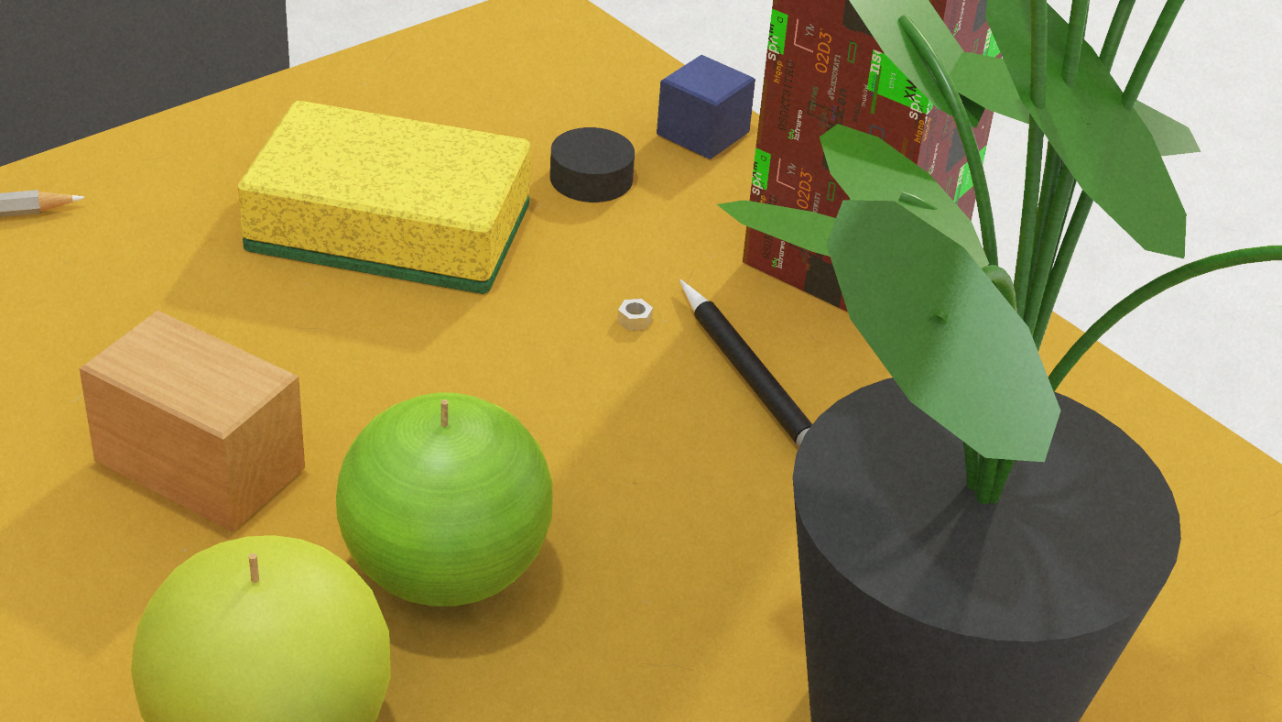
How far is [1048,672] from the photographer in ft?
1.838

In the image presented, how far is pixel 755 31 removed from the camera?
2335mm

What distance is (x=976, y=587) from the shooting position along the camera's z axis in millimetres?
560

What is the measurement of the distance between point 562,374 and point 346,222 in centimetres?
11.5

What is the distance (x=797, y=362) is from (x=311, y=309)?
204mm

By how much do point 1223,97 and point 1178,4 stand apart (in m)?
1.888

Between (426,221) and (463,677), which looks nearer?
(463,677)

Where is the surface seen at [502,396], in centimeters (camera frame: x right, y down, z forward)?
(-5.6, 1.4, 77.4)

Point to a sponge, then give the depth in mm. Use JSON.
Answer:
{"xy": [386, 196], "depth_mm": 814}

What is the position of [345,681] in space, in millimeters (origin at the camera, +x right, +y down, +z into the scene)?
(-90, 97, 587)

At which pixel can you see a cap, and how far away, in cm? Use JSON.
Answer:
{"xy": [592, 164], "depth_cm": 87.7}

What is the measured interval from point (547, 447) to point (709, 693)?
5.31 inches

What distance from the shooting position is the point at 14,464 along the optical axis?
727 millimetres

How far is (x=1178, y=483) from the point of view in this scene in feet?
2.489

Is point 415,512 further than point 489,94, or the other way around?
point 489,94

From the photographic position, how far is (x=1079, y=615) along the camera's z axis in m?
0.554

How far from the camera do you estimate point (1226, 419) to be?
183.0 centimetres

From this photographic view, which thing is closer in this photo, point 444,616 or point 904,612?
point 904,612

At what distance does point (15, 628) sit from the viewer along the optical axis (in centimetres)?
66.6
